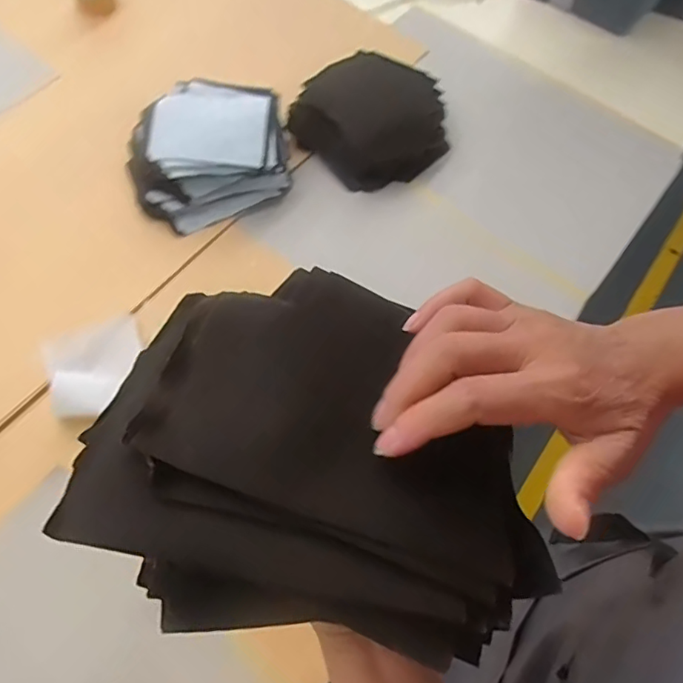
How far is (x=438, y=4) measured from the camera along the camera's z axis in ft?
3.161

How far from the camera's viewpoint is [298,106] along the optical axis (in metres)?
0.816

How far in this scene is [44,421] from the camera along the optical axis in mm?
632

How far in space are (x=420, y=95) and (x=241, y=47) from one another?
1.278 ft

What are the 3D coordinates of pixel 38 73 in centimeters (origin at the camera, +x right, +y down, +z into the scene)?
(-45.8, -40.4, 82.8)

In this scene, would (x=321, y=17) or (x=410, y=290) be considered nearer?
(x=410, y=290)

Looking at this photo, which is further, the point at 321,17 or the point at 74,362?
the point at 321,17

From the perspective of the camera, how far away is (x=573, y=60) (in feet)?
3.159

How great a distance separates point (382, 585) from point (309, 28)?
98.0 centimetres

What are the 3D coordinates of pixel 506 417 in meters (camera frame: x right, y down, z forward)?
(0.071, 0.033, 0.236)

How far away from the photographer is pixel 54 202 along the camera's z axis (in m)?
0.735

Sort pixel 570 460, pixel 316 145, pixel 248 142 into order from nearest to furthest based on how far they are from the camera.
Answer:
pixel 570 460, pixel 248 142, pixel 316 145

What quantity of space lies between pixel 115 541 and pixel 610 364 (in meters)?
0.232

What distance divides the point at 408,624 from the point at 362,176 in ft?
2.238

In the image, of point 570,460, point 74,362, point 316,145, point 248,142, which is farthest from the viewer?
point 316,145

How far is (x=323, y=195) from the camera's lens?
0.804 m

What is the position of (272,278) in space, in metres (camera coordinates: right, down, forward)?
(-0.095, -0.087, 0.763)

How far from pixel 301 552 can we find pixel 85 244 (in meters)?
0.618

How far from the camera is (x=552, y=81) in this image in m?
0.935

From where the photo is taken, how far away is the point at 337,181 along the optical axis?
80.9 centimetres

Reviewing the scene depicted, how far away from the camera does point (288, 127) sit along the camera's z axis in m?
0.836

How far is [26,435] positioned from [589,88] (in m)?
1.069
